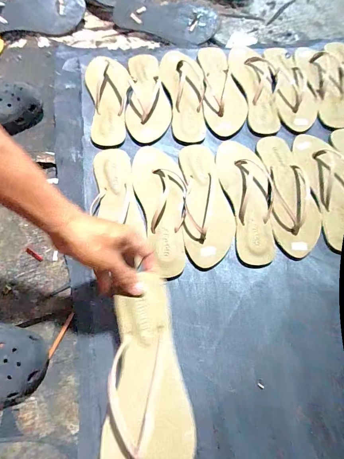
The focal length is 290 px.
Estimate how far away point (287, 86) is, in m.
0.617
